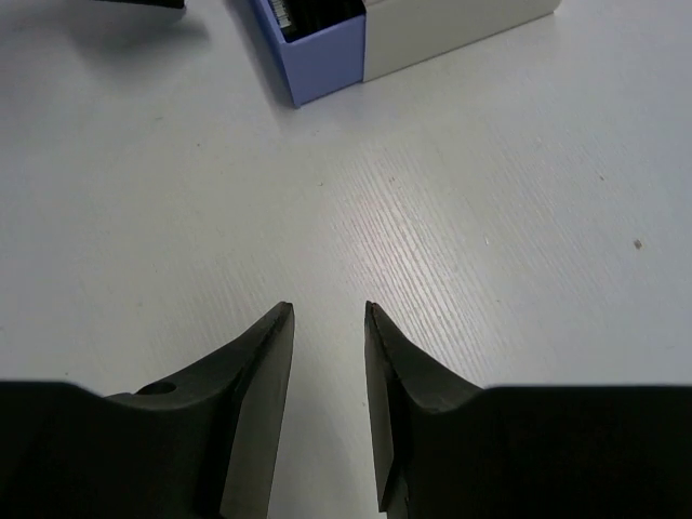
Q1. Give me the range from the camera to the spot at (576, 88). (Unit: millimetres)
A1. around 331 millimetres

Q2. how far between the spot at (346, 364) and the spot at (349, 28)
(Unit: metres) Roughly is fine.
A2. around 0.22 metres

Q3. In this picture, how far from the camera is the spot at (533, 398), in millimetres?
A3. around 33 millimetres

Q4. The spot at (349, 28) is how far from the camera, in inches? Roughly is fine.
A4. around 11 inches

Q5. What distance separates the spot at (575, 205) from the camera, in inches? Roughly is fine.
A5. around 12 inches

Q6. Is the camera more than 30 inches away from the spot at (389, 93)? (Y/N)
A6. N

